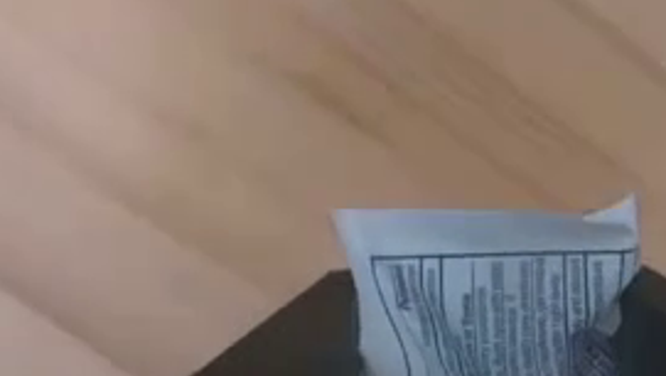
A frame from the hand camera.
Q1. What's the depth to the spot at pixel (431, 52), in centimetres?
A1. It's 12.8 centimetres away.

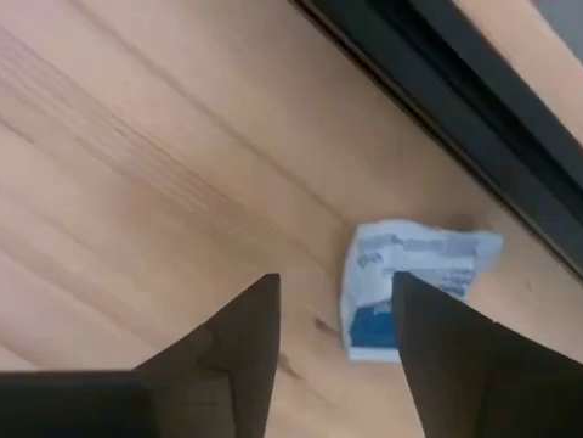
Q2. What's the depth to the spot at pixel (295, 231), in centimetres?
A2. It's 11.6 centimetres away.

